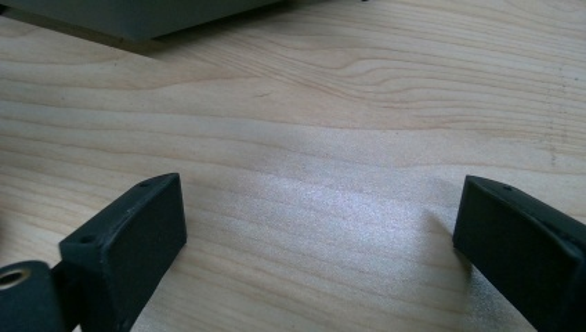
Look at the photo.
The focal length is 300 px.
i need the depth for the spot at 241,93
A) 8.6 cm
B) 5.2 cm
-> A
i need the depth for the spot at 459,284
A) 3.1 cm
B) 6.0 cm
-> B
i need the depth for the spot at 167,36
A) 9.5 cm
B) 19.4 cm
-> A
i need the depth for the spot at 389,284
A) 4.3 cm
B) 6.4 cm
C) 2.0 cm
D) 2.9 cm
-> B
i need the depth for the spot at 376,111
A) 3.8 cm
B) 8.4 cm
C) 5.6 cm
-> B
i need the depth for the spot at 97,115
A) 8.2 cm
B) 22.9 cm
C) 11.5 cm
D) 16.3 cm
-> A
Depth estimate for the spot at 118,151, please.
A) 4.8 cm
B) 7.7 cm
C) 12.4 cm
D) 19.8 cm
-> B
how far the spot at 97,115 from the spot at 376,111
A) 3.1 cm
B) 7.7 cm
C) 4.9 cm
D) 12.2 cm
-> B
